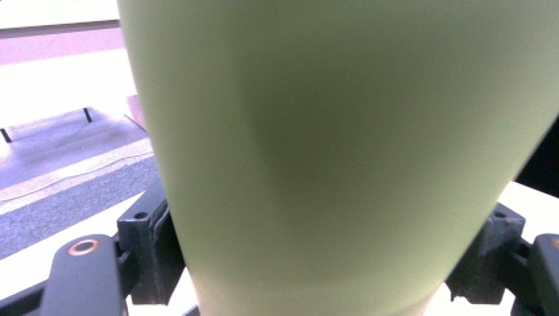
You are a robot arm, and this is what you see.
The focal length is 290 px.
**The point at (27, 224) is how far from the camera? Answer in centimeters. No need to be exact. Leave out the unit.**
114

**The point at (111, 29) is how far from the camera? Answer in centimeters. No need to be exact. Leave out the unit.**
122

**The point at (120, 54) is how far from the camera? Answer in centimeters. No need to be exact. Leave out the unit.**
129

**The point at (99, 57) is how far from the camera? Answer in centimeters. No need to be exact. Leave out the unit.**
124

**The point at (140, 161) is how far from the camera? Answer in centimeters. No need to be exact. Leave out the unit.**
150

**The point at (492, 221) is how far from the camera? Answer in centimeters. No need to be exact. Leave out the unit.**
6

